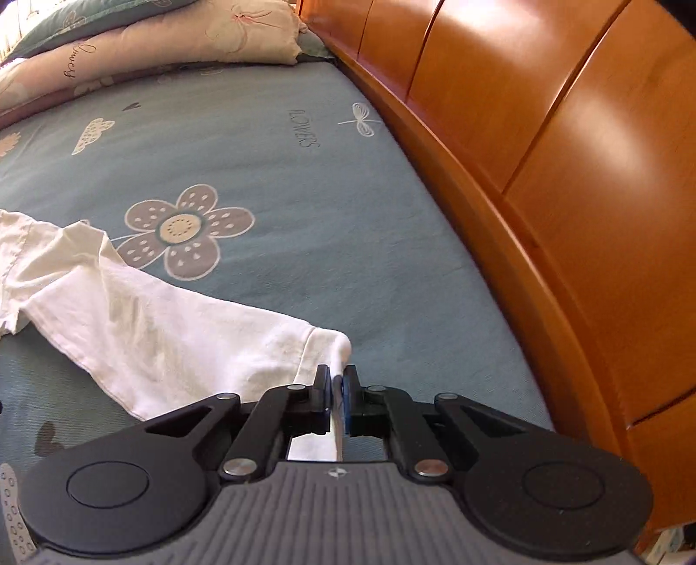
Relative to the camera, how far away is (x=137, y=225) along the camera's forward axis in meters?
0.30

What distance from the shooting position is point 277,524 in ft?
0.14

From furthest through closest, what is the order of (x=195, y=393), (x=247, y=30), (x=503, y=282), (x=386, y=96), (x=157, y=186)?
1. (x=247, y=30)
2. (x=386, y=96)
3. (x=157, y=186)
4. (x=503, y=282)
5. (x=195, y=393)

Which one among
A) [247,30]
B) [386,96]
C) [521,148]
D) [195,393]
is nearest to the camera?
[195,393]

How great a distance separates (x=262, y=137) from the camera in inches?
16.42

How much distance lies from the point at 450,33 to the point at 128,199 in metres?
0.47

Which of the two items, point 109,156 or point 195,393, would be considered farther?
point 109,156

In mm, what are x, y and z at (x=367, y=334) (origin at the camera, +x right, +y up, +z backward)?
(25, -28, -264)

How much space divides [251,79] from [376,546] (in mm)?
746

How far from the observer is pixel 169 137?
402mm

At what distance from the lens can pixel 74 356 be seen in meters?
0.18

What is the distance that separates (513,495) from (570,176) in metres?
0.27

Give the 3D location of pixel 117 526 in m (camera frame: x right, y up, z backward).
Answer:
(-0.038, -0.039, -0.035)

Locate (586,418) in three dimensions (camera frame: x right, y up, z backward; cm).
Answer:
(20.4, -9.7, -19.5)

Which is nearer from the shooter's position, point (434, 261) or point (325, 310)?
point (325, 310)

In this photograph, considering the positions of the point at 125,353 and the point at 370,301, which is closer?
the point at 125,353

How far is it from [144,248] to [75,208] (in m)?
0.15

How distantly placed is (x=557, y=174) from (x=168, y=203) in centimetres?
40.0

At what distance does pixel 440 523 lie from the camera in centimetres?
4.3

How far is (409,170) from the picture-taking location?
411 millimetres

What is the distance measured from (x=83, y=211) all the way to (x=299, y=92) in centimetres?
43.7

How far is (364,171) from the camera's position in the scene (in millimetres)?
395

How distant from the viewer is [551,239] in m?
0.24
